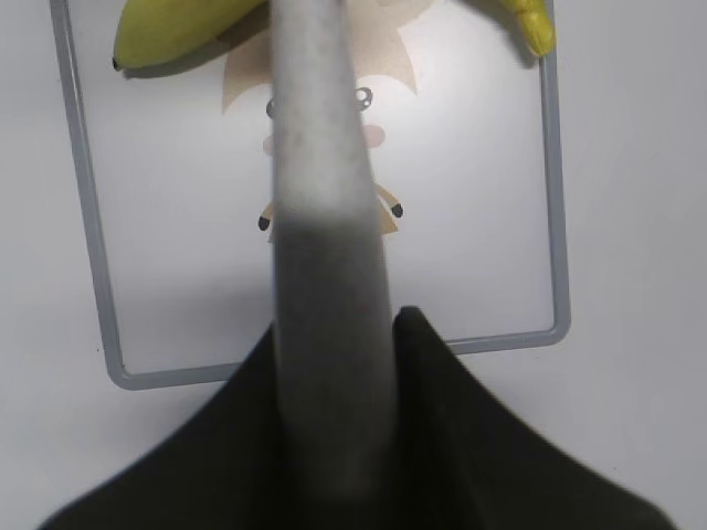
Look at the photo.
### depth of the banana at pixel 166,34
I need it in millimetres. Number only.
221

### i need the depth for the point at 536,468
I need it in millimetres. Number only.
66

### Taking depth into account, what's the distance between the banana at pixel 166,34 and the point at 259,264, in millimetres? Number only.
107

### Please report the distance between the lens and the point at 80,264. I need it in millimetres. Number only.
264

